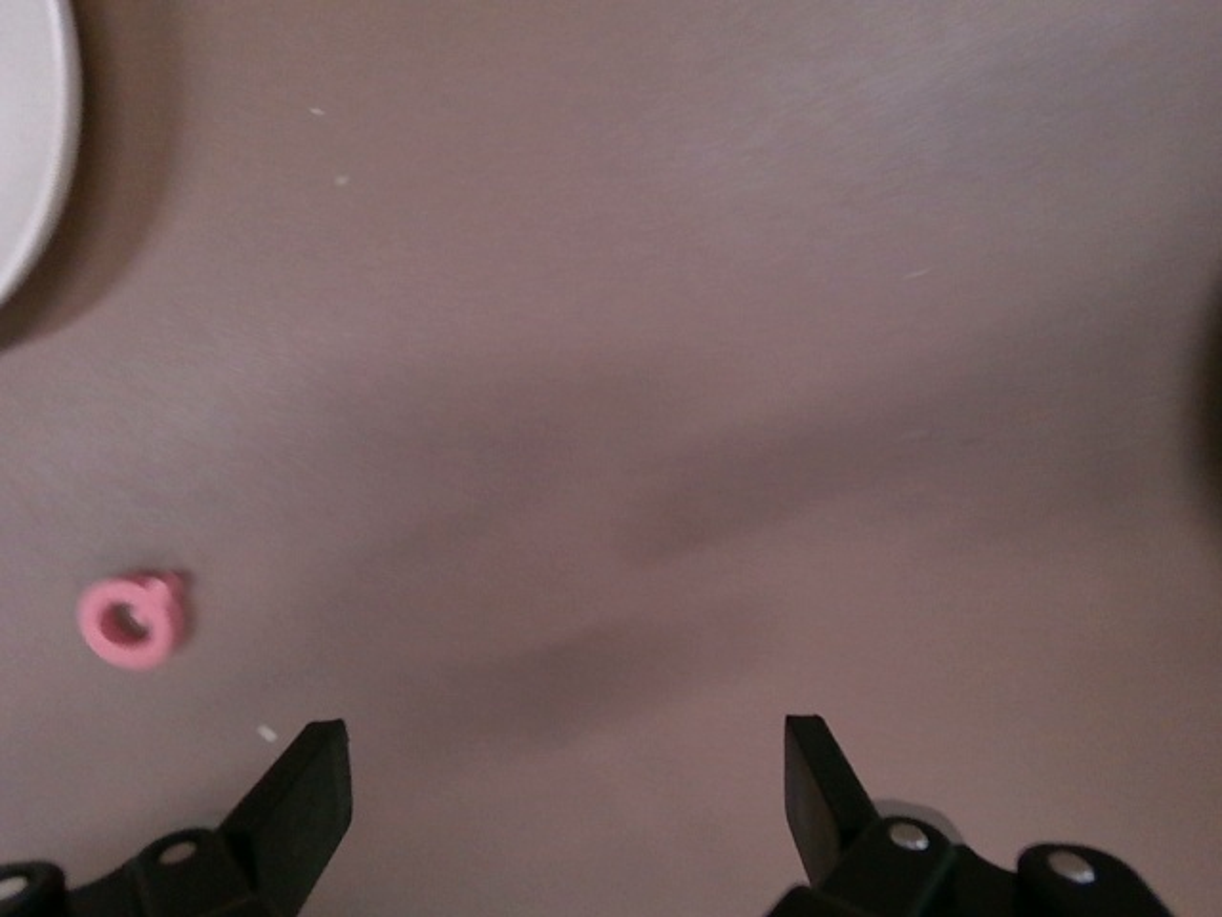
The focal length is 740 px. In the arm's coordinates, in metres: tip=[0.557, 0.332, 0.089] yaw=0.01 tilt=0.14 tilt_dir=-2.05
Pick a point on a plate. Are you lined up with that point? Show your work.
Plate: pixel (41, 58)
Where the gripper would land: (598, 576)
Error right in the picture ≈ -0.151 m
Error up in the picture ≈ 0.160 m
Picture right, in the arm's axes = (cos(yaw), sin(yaw)) = (cos(0.01), sin(0.01)) = (1.000, 0.010)
Picture up, in the arm's axes = (-sin(yaw), cos(yaw)) = (-0.010, 1.000)
Move = error right × picture right + error up × picture up = -0.151 × (1.000, 0.010) + 0.160 × (-0.010, 1.000) = (-0.153, 0.158) m
Goal = tip + move = (0.557, 0.332) + (-0.153, 0.158) = (0.404, 0.490) m
Distance to move = √((-0.153)² + 0.158²) = 0.220 m
Lined up (within 0.02 m)? 0.220 ≥ 0.02, so no
